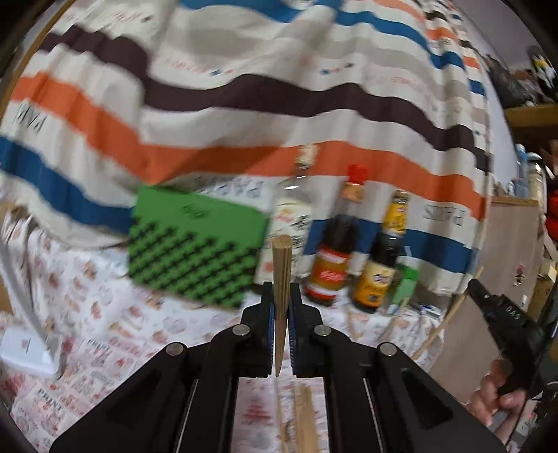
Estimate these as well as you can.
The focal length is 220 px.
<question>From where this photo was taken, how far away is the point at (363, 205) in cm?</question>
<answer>39.2 cm</answer>
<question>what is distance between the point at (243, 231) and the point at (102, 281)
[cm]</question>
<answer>25.3 cm</answer>
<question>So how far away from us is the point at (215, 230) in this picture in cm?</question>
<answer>25.3 cm</answer>
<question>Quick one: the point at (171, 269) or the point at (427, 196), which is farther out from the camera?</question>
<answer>The point at (427, 196)</answer>
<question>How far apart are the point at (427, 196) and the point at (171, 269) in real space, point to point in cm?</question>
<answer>52.9 cm</answer>
